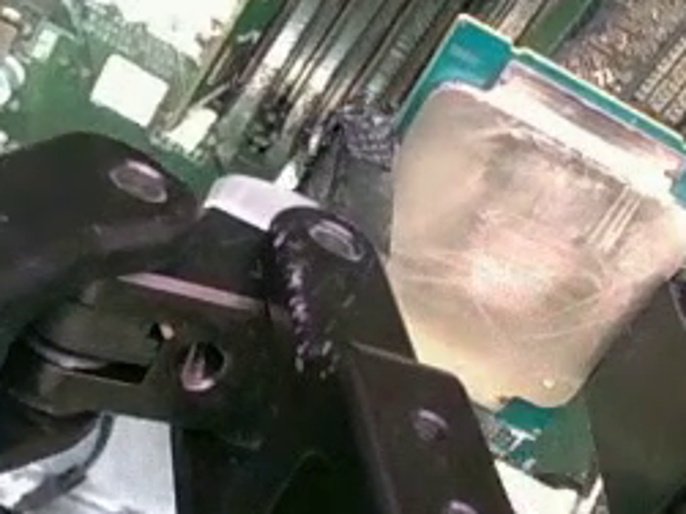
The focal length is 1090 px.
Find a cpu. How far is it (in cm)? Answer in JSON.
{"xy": [526, 250], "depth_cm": 14.6}
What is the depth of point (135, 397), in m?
0.10
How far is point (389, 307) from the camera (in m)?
0.11
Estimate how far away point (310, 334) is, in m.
0.10
